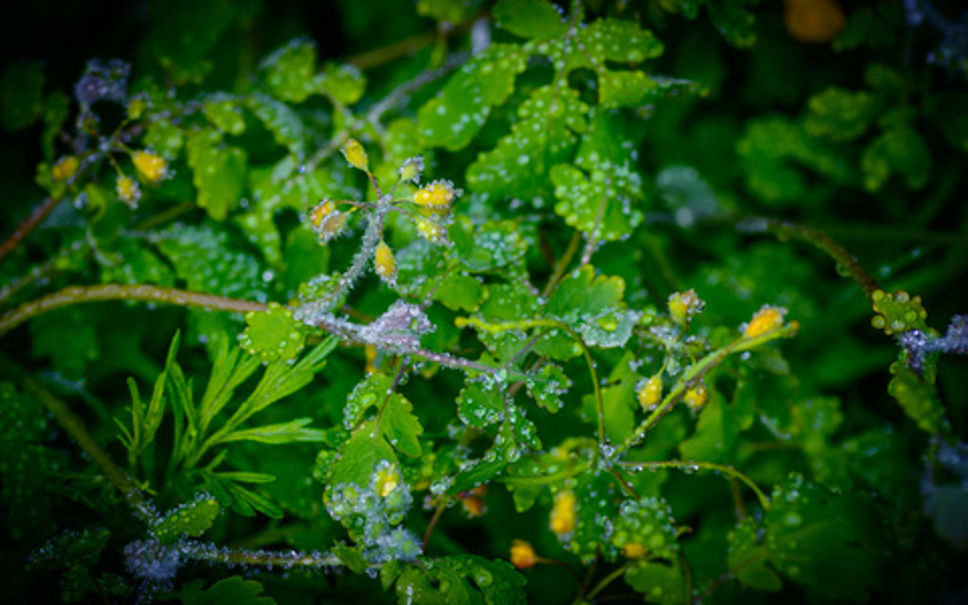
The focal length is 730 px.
Compute the norm of the vector from the green leaf at (x=603, y=53) to the plant stem at (x=698, y=376).
approximately 10.5 cm

Compute the norm of the vector from pixel (x=19, y=460) to pixel (x=269, y=198).
approximately 10.8 cm

Compute the norm of the vector from pixel (x=797, y=35) to pixel (x=620, y=200).
approximately 16.3 cm

please estimate depth for the green leaf at (x=603, y=53)
approximately 22.6 cm

How far is pixel (x=19, y=460) from where the picture was taken?
approximately 21.4 cm

